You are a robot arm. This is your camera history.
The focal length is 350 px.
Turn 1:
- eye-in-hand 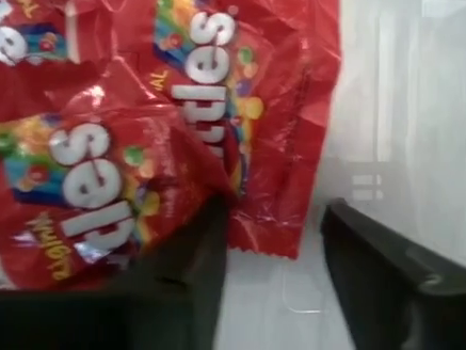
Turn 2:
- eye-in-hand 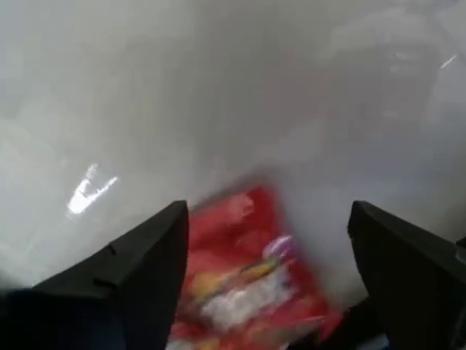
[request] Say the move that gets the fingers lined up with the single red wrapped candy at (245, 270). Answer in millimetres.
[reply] left: 10mm / down: 36mm
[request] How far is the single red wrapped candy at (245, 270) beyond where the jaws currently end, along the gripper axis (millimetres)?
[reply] about 19mm
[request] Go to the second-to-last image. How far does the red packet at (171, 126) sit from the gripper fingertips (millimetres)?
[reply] about 44mm
